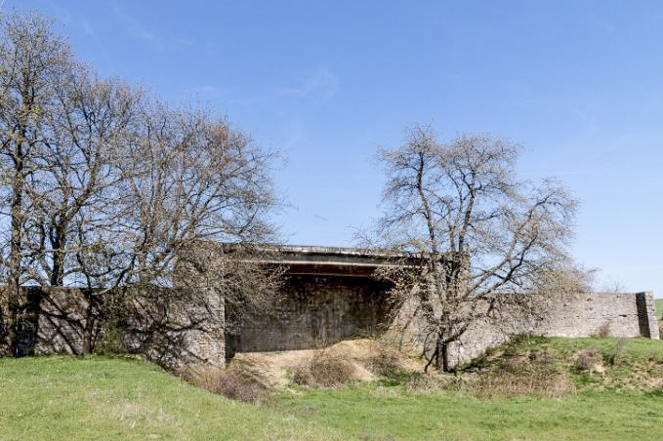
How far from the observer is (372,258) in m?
26.6

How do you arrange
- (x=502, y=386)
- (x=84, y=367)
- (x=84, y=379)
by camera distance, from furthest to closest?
(x=502, y=386) > (x=84, y=367) > (x=84, y=379)

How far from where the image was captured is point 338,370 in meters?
22.1

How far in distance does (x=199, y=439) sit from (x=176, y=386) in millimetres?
5646

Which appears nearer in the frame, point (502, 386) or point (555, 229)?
point (502, 386)

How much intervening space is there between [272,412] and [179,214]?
1091cm

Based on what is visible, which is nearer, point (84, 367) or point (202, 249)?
point (84, 367)

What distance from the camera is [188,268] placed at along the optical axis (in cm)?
2100

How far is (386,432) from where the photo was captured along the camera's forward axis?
12822mm

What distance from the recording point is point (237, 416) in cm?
1072

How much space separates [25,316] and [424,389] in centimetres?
1611

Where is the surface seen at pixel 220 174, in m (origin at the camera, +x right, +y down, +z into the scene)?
(-4.93, -1.96, 22.62)

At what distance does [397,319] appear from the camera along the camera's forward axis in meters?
27.5

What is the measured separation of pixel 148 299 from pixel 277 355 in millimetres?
7765

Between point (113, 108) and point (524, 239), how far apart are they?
18.9 m

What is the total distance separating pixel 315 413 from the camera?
15.1 metres

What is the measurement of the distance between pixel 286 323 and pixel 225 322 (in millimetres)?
5462

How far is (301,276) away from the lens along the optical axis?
92.6 ft

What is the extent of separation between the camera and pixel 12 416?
9058 mm

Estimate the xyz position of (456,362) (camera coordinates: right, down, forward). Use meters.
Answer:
(6.22, 7.27, 26.36)

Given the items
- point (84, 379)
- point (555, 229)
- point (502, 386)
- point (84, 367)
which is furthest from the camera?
point (555, 229)

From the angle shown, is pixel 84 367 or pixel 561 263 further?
pixel 561 263

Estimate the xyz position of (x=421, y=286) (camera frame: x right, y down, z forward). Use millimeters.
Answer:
(4058, 3141, 24306)
